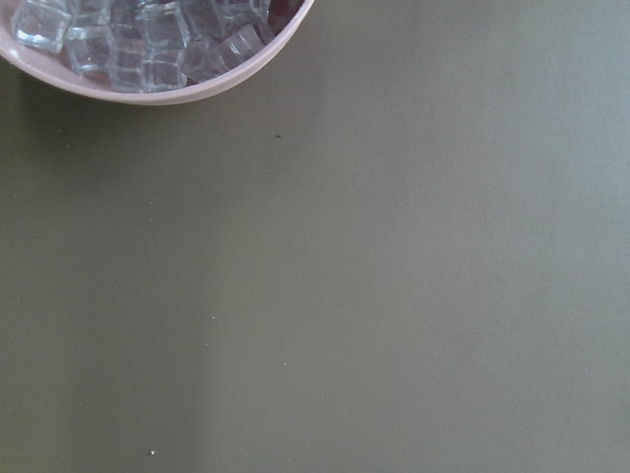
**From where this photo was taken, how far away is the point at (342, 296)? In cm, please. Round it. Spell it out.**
thirty-two centimetres

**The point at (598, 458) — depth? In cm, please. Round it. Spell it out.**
thirty-four centimetres

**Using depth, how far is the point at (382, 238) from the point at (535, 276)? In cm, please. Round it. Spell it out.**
twelve centimetres

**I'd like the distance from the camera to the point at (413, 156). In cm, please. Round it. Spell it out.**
thirty-two centimetres

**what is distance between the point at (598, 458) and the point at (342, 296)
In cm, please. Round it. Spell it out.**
twenty-three centimetres

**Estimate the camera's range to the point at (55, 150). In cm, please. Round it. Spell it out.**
thirty-one centimetres

